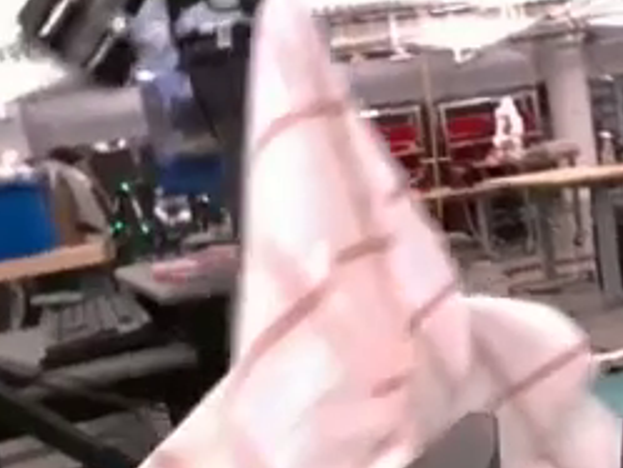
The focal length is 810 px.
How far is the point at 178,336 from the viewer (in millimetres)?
1143

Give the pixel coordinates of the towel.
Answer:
(326, 334)

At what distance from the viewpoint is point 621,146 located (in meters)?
4.998

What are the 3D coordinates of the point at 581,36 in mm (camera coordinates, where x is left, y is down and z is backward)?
(-1699, -1250, -4999)

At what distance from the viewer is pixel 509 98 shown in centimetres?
511.7

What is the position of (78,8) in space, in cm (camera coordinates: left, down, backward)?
(10.2, -10.1, -41.0)

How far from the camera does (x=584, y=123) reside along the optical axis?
16.567 feet

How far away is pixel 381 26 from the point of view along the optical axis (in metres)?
5.183

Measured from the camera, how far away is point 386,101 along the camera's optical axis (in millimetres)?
5219

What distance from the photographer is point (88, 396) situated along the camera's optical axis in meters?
0.975

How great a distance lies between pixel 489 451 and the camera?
0.088 m
